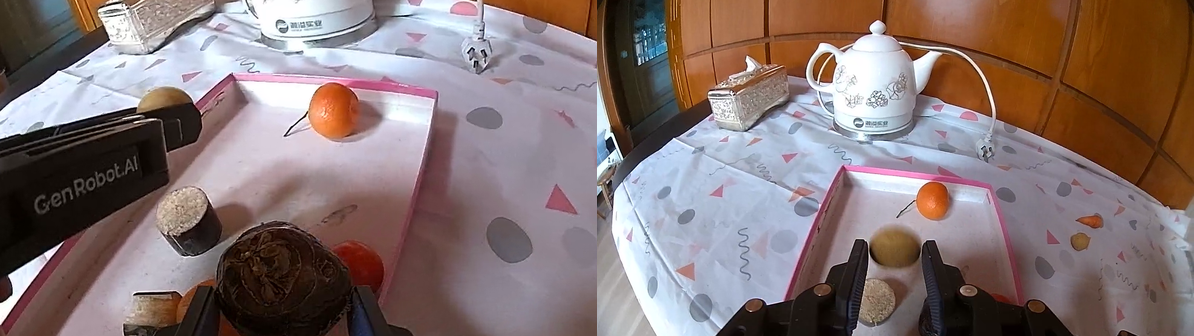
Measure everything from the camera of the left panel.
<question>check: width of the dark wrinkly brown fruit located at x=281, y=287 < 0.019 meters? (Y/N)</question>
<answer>N</answer>
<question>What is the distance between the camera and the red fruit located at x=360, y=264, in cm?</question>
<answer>It's roughly 16.8 centimeters from the lens.</answer>
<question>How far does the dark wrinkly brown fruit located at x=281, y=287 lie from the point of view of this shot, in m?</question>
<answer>I'd say 0.108 meters.</answer>
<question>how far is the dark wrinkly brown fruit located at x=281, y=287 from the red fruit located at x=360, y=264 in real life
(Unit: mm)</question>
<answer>Somewhere around 70 millimeters.</answer>
